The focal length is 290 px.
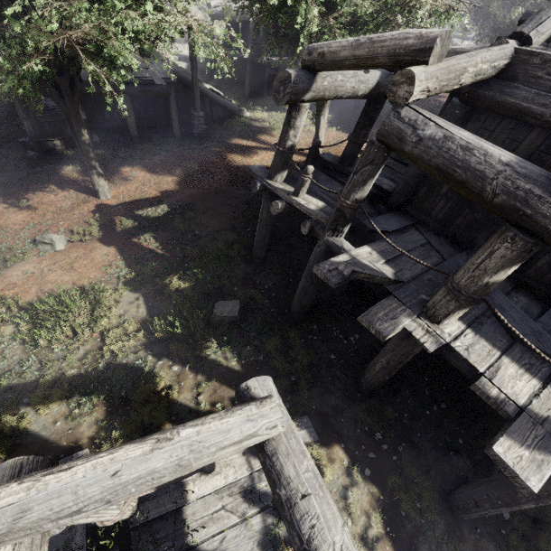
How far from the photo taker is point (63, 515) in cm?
212

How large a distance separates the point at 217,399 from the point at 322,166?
6.74m

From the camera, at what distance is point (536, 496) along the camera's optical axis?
3839mm

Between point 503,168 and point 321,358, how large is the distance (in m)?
4.83

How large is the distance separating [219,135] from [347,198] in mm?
14324

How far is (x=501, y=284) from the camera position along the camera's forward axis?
5.19 metres

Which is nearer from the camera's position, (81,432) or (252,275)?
(81,432)

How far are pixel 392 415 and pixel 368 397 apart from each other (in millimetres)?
559

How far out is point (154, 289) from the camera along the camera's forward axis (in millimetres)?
8011

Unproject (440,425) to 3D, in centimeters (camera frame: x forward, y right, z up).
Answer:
(577, 324, -296)

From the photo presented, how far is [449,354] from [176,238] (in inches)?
330

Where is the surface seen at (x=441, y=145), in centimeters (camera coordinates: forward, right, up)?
(358, 204, 160)

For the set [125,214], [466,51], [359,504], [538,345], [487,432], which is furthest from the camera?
[125,214]

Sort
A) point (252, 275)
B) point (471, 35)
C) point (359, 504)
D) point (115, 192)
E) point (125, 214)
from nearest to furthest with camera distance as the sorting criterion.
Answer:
point (359, 504)
point (252, 275)
point (125, 214)
point (115, 192)
point (471, 35)

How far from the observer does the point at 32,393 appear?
224 inches

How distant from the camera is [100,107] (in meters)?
15.6

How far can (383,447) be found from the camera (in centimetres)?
540

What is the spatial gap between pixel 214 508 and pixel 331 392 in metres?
2.92

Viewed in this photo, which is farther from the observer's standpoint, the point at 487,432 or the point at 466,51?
the point at 487,432

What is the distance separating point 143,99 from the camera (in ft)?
53.5

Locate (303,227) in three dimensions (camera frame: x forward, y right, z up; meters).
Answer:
(5.98, 0.58, 1.00)

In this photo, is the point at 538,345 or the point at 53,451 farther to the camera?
the point at 53,451

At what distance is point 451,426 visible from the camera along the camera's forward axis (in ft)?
18.7
